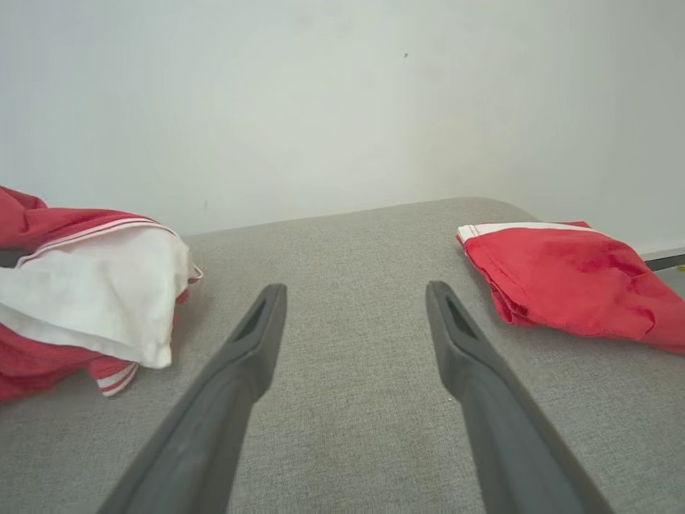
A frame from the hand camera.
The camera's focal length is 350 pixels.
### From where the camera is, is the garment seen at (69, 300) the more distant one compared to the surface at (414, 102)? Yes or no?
No.

